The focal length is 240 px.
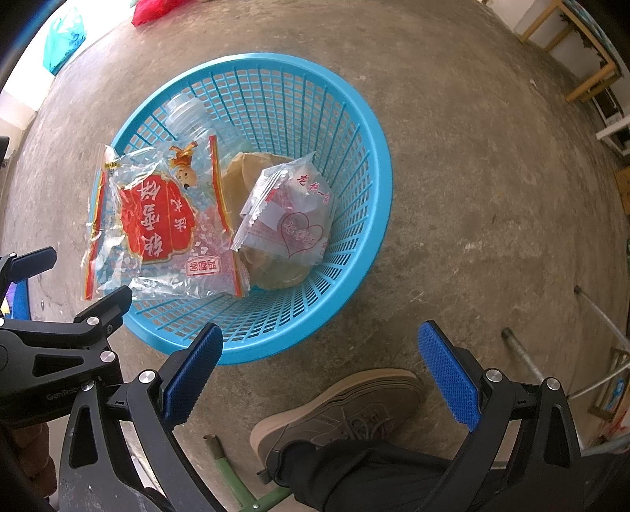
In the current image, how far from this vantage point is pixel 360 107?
0.148 metres

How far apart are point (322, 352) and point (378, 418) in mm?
135

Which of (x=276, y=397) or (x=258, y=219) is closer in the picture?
(x=258, y=219)

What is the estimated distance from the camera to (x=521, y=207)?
0.379 meters

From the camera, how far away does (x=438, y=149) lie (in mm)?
382

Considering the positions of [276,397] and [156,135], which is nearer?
[156,135]

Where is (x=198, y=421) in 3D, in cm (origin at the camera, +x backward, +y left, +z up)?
(-34.7, 23.5, -31.2)

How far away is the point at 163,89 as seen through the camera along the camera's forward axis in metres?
0.153

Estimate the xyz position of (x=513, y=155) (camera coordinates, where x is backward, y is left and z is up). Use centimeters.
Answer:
(-38.5, -44.5, 24.0)

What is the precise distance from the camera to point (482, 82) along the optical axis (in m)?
0.396

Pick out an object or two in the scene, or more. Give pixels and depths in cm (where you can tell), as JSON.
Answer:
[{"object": "clear plastic bottle", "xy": [189, 117]}, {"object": "blue plastic basket", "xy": [365, 157], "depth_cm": 15.9}, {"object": "metal pipe", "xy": [528, 360]}, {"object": "red label", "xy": [157, 224], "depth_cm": 14.4}]

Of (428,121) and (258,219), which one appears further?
(428,121)

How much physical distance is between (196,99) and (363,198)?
0.179 m

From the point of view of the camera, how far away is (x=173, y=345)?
138mm

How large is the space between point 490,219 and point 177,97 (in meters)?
0.513

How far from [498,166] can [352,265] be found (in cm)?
47.7

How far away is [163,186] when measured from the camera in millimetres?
145

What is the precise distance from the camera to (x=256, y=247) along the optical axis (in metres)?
0.172
